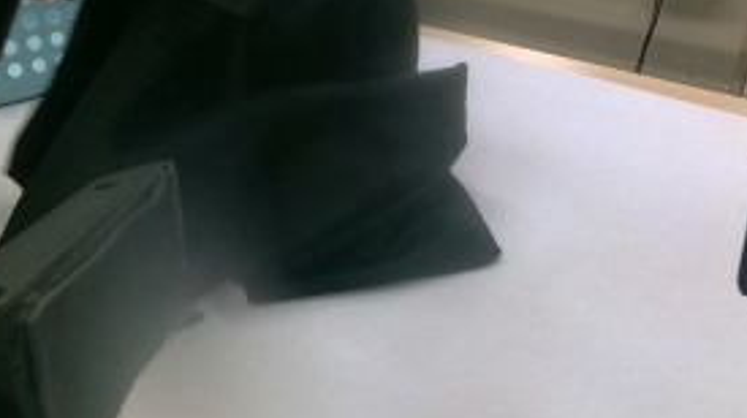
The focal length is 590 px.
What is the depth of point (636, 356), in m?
0.212
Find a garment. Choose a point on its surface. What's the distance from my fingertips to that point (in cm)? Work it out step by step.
Where the fingertips would meet: at (455, 177), depth ≈ 11.2 cm
Garment: at (283, 101), depth ≈ 24.2 cm
Ahead = object depth - fingertip depth = 24.2 - 11.2 = 13.0 cm
Right of the fingertips ≈ -6.0 cm
Down from the fingertips ≈ -2.3 cm
Total distance = √(ahead² + right² + down²) = √(13.0² + (-6.0)² + (-2.3)²) = 14.5 cm
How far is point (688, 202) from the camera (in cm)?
30.9
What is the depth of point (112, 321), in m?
0.071
